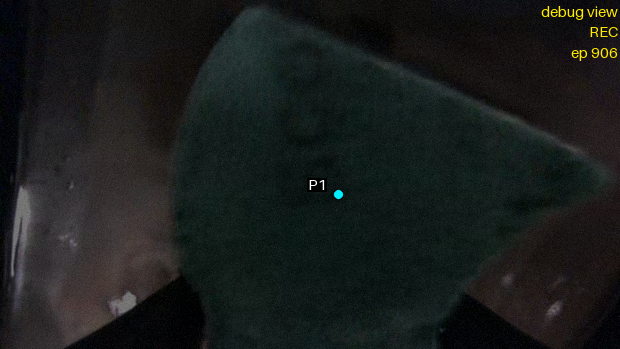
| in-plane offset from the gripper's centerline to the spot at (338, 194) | 7 millimetres right, 34 millimetres up |
